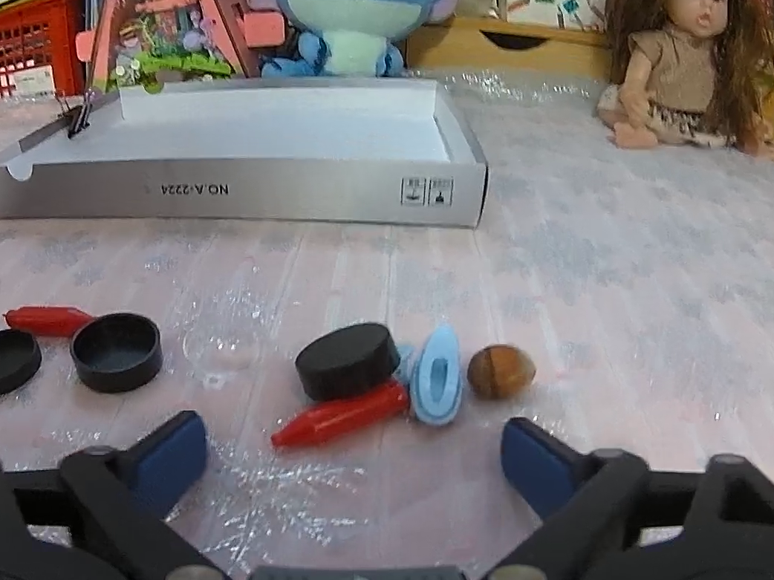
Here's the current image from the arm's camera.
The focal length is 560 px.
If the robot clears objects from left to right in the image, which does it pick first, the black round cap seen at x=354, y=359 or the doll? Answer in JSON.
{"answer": "the black round cap"}

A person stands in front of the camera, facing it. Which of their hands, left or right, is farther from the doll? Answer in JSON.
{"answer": "right"}

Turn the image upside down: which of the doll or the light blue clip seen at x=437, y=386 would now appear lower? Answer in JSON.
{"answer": "the doll"}

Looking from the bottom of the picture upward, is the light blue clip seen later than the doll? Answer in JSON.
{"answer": "no"}

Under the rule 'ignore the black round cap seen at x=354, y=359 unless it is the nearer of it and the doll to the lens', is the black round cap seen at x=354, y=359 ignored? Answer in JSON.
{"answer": "no"}

